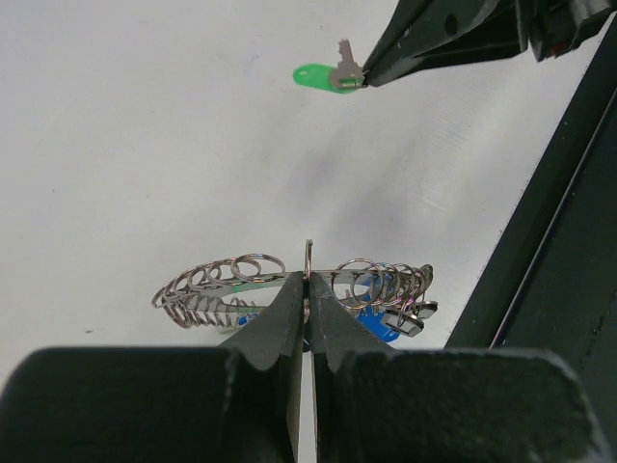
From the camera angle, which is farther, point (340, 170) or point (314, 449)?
point (340, 170)

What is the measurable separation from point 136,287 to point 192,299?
194 millimetres

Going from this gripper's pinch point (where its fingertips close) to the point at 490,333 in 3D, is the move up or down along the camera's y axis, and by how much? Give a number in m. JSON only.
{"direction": "down", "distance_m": 0.063}

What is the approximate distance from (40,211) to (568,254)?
490 millimetres

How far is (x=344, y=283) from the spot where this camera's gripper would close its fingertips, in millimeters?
17

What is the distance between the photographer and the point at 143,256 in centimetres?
34.7

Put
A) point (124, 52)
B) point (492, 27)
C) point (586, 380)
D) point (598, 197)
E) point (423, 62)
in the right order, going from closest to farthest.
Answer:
point (492, 27) < point (423, 62) < point (586, 380) < point (598, 197) < point (124, 52)

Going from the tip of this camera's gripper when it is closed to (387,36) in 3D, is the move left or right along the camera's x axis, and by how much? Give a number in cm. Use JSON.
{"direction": "right", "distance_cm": 4.1}

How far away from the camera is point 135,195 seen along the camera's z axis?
1.194 feet

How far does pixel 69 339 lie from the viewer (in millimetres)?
331

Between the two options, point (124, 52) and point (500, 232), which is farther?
point (124, 52)

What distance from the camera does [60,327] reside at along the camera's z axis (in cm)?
33.4

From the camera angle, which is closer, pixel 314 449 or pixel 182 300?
pixel 182 300

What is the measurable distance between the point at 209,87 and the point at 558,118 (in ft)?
1.146

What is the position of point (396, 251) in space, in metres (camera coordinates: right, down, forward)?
(0.076, 0.012, 0.334)

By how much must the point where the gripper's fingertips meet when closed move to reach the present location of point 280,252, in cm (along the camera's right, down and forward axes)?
(-2.5, -0.4, 19.1)

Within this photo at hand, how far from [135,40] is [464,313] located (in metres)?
0.440

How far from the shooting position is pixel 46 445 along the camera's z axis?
0.096 ft

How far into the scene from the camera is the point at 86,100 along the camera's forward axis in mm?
397

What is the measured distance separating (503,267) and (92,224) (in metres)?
0.380

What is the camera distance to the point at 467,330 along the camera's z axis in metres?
0.315

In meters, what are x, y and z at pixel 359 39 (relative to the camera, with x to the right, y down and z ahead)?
(0.052, -0.209, 0.397)

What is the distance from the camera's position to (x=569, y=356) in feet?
0.986

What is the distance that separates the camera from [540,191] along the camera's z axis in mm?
345

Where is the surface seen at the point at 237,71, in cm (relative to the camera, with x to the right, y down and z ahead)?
(-7.6, -17.4, 39.5)

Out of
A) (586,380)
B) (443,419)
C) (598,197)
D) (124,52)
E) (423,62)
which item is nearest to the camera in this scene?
(443,419)

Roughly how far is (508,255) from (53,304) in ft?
1.346
